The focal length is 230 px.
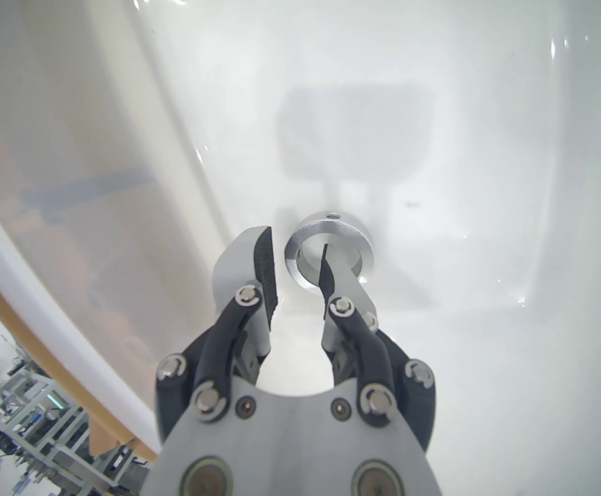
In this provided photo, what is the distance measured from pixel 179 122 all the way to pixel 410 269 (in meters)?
0.16

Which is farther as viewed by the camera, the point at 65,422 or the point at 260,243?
the point at 65,422

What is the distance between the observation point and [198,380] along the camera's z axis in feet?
0.21

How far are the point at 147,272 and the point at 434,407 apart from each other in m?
0.15

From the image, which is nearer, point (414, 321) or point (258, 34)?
point (258, 34)

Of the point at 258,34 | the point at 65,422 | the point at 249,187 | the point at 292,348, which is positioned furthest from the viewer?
the point at 65,422

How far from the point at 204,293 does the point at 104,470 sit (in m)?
4.56

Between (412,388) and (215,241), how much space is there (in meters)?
0.14

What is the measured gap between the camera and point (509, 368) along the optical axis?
5.67 inches

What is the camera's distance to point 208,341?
0.242ft

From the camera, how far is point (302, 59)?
0.320ft

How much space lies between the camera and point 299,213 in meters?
0.13

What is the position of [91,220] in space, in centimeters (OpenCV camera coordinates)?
(-10.0, -1.5, 10.7)

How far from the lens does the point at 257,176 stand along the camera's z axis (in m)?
0.13

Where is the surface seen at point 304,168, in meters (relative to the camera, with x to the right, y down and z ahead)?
(0.006, -0.044, 0.120)

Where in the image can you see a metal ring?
(328, 221)

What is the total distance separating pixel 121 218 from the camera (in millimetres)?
121

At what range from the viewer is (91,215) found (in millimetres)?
107
